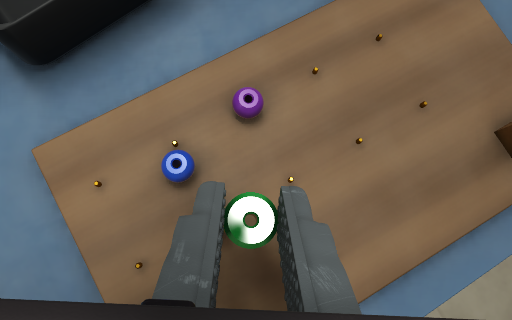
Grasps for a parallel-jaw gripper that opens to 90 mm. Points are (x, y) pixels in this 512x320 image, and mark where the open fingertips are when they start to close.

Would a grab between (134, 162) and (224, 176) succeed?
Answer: Yes

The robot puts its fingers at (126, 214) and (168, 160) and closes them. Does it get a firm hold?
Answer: No

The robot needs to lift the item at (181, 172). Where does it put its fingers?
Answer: [[151, 189], [208, 149]]

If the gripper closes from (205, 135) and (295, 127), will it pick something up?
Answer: No

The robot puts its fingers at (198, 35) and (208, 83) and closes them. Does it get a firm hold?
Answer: No

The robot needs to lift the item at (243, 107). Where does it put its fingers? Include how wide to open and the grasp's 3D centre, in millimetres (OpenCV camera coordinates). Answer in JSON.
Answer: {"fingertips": [[215, 102], [279, 111]], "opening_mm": 41, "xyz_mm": [-5, -34, 246]}

